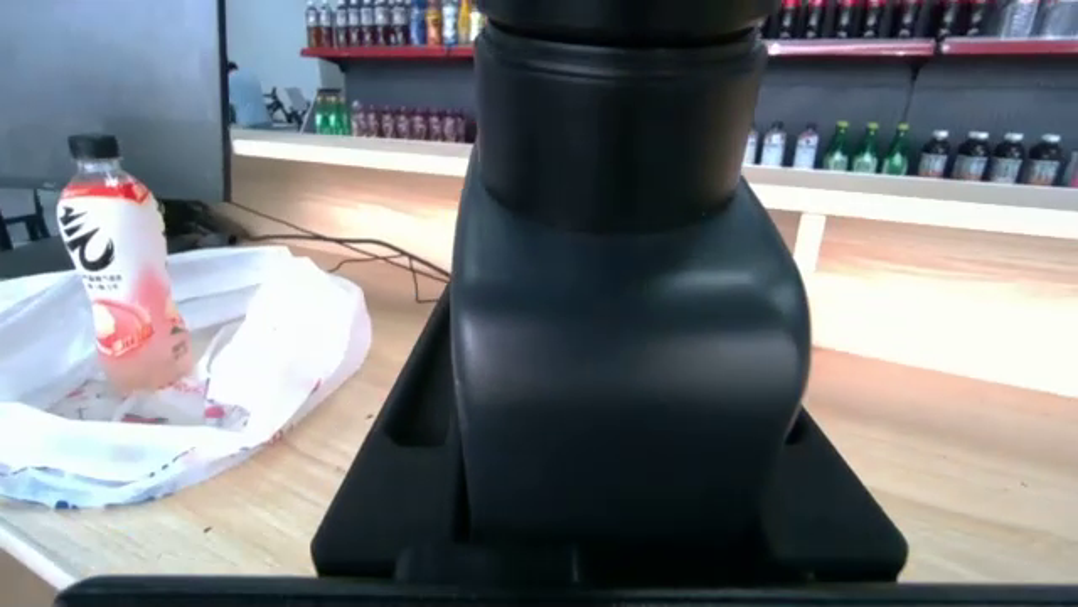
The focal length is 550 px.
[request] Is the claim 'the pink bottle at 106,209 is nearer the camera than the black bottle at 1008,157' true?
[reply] yes
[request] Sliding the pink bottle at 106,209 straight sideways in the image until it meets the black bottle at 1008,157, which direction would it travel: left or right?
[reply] right
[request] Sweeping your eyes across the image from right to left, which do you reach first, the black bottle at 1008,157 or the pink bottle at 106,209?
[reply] the black bottle
